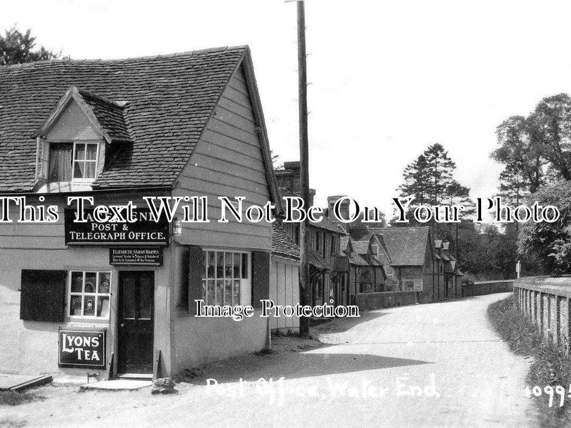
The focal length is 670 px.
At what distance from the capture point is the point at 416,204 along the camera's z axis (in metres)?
56.9

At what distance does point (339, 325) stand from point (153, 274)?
56.1 ft

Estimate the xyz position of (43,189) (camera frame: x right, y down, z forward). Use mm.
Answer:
(-5220, -525, 14377)

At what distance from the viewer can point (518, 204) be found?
62.4ft

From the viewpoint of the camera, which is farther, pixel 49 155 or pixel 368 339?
pixel 368 339

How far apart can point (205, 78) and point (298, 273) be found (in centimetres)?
1445

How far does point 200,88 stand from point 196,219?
10.5ft

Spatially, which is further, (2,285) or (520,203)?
(520,203)

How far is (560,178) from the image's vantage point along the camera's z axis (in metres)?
14.2

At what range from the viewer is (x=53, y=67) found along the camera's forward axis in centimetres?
1743

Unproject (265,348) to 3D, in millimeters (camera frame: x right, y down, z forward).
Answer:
(-557, 3682, 18337)

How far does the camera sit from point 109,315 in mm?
13812

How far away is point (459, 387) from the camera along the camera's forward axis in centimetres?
1214

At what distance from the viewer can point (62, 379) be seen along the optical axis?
13833 mm

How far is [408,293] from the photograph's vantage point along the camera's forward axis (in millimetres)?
55818

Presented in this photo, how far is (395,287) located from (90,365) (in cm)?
5331

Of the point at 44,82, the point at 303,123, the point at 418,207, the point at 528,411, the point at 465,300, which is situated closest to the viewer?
the point at 528,411

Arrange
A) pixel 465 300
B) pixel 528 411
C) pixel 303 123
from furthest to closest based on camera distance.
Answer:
pixel 465 300, pixel 303 123, pixel 528 411

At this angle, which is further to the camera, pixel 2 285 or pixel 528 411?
pixel 2 285

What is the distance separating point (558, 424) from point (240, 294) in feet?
31.4

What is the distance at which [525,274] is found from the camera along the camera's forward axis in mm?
54199

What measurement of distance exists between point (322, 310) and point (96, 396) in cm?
2253

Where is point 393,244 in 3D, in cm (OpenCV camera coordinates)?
(1073, 300, 6677)
